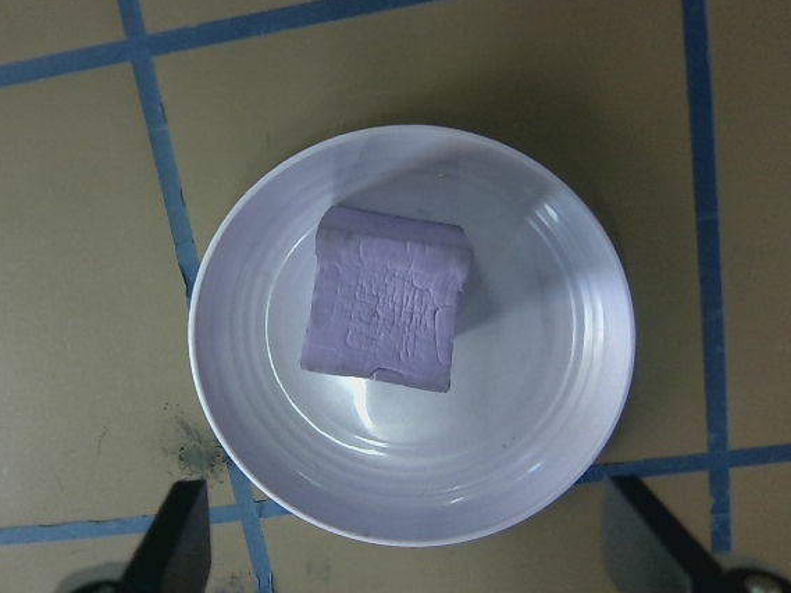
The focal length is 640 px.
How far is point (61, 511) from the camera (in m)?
0.353
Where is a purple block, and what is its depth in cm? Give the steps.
Location: (384, 300)
Edges: (314, 286), (458, 310)
Size in the image = √((458 − 314)² + (310 − 286)²) = 146 px
Real size ≈ 5.6 cm
Distance from the camera = focal length × real size / size in the image = 640 × 5.6 / 146 = 24.5 cm
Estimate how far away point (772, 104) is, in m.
0.277
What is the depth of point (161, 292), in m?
0.319
